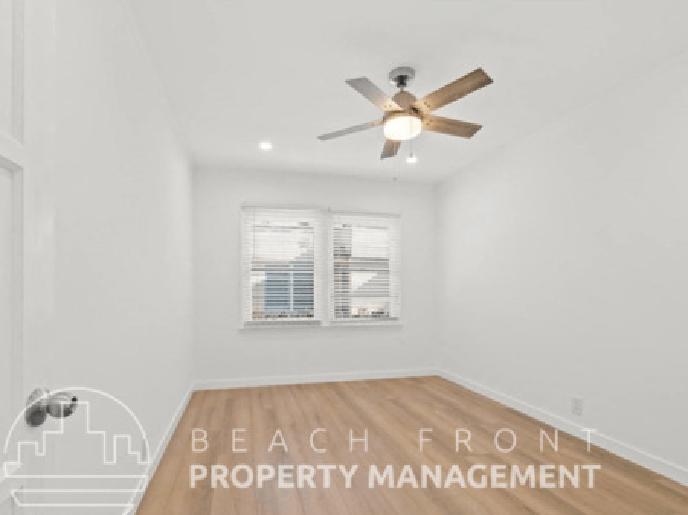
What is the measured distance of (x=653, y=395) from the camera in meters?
2.33

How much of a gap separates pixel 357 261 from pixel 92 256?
11.3ft

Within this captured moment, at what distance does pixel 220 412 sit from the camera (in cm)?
317

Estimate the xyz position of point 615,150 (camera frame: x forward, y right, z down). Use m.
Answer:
(2.69, 1.89, -0.74)

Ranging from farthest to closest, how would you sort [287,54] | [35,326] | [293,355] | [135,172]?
1. [293,355]
2. [287,54]
3. [135,172]
4. [35,326]

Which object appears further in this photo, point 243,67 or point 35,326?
point 243,67

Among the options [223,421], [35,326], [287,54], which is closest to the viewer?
[35,326]

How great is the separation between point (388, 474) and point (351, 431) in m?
0.66

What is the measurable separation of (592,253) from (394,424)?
201cm

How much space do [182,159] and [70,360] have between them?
2624mm

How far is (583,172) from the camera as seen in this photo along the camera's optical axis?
9.56ft

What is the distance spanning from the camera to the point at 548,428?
2.95m

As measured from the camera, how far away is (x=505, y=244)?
12.0 ft

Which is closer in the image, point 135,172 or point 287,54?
point 135,172

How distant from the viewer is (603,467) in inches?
91.2

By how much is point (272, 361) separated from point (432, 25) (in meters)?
3.49

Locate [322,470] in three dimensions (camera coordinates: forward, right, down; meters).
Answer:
(2.17, -0.14, 1.35)

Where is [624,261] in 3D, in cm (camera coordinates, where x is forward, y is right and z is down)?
(257, 190, 4)

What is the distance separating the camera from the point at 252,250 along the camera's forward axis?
4.21 metres

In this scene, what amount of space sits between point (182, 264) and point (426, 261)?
9.87 feet

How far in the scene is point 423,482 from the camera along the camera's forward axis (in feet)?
6.76

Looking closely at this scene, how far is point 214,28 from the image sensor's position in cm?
204

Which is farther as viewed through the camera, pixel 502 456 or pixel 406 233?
pixel 406 233
